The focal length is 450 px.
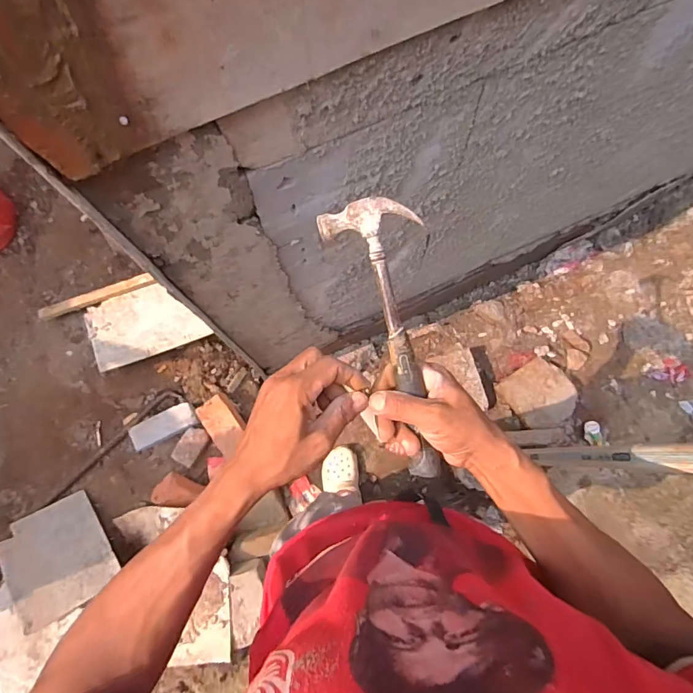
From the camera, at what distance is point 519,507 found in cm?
41.7

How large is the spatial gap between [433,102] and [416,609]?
0.587 metres

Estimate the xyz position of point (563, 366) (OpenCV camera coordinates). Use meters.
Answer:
(0.660, 0.061, 1.372)

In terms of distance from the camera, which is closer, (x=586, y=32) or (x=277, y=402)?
(x=277, y=402)

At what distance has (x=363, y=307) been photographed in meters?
1.244

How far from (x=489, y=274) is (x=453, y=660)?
4.579 feet

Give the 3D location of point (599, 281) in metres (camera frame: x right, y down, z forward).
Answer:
(0.815, -0.209, 1.454)

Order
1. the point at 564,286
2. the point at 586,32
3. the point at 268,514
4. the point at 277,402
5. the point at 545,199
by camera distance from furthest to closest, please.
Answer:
the point at 564,286 > the point at 268,514 > the point at 545,199 > the point at 586,32 > the point at 277,402

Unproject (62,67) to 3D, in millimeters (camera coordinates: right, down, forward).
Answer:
(-224, -219, 359)

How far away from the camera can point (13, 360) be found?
1.375 meters

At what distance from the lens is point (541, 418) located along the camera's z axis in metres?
1.291

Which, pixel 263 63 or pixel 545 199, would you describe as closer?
pixel 263 63

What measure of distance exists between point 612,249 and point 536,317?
351mm

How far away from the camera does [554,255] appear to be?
151.8 centimetres

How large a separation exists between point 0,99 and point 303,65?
26.2cm

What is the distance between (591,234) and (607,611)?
138.6cm

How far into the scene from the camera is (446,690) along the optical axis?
22.8 cm

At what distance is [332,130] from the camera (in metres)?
0.572

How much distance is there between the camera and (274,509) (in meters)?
1.318

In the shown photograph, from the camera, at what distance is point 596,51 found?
25.49 inches

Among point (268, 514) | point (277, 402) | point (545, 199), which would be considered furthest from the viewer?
point (268, 514)

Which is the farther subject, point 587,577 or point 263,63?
point 263,63

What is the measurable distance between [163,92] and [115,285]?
1.083 m
